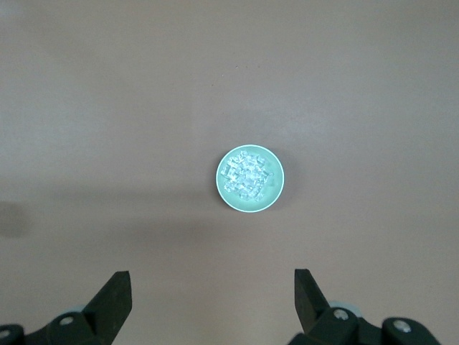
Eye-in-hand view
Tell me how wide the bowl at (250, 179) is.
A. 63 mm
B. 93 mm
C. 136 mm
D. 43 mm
C
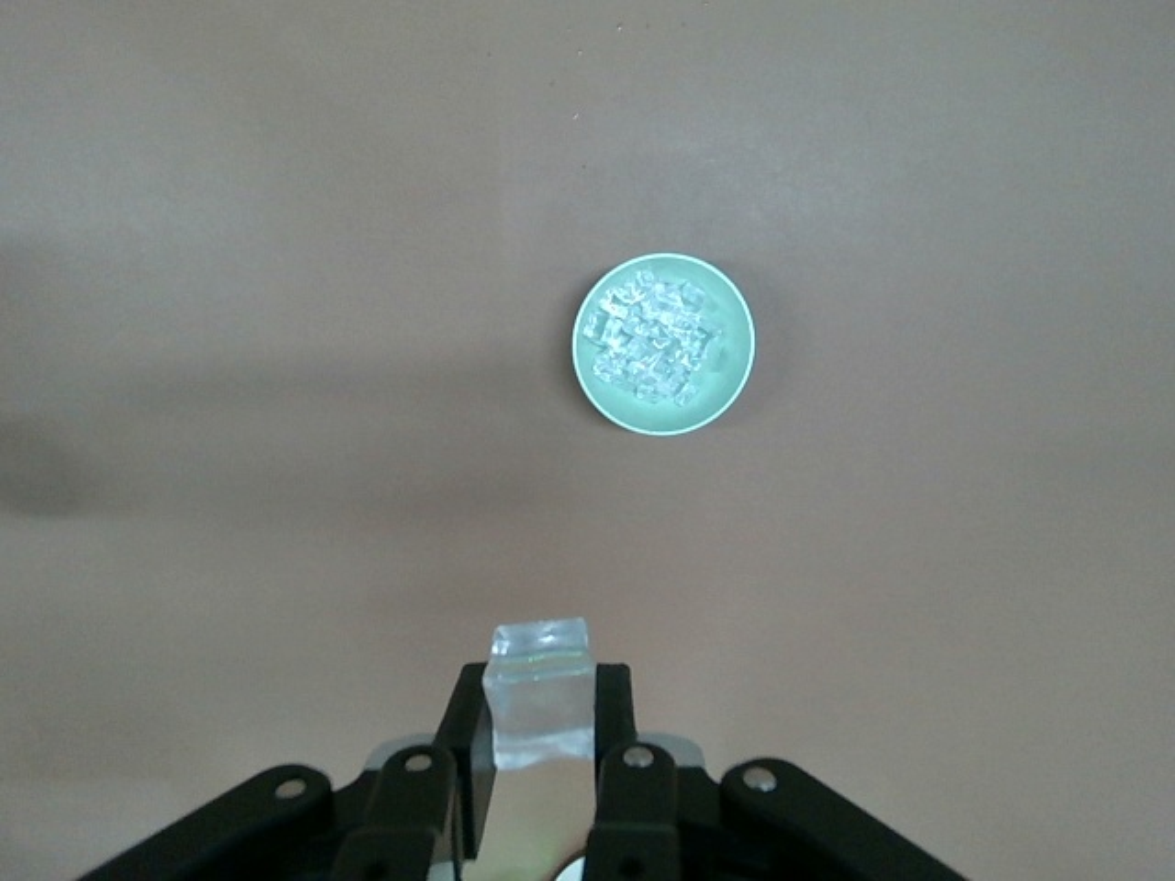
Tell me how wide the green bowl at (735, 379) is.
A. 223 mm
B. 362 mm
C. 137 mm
C
